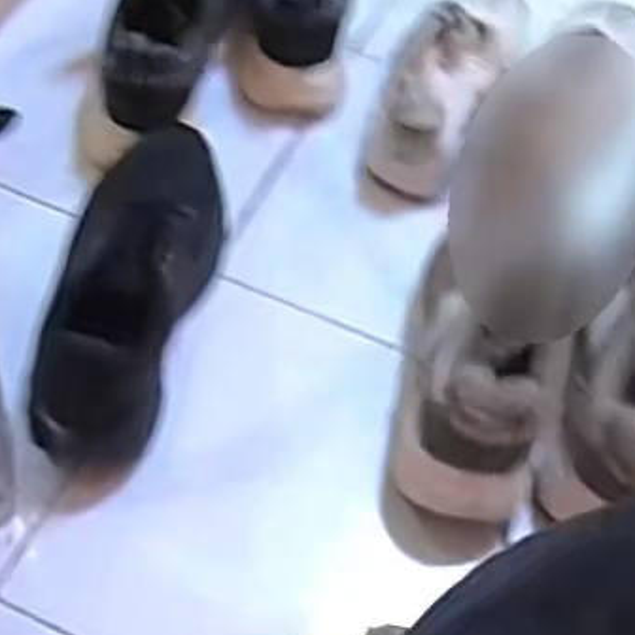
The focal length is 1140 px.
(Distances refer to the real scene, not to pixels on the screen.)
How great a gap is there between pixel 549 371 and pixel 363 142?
30.1cm

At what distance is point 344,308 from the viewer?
867 mm

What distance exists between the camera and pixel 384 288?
881 mm

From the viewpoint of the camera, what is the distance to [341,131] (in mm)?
984

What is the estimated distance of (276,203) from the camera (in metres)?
0.923

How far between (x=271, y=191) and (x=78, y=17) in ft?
0.857

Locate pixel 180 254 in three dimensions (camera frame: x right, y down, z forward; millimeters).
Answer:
(-92, -42, 761)

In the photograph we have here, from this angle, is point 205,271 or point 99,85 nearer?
point 205,271

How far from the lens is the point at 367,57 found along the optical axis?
105.2 cm

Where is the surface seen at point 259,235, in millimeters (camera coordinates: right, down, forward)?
(-46, -65, 900)

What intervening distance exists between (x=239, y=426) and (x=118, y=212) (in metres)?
0.173

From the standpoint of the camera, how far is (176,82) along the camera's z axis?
895 millimetres

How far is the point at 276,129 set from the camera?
974 millimetres

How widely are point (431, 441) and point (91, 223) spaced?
28.7 cm

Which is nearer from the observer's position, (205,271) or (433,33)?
(205,271)

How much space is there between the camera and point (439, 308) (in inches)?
31.89

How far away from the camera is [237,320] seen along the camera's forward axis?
33.18 inches

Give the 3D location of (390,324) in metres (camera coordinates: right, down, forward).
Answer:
(0.054, 0.005, 0.857)

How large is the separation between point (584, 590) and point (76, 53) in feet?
2.526

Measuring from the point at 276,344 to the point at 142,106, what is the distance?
9.18 inches
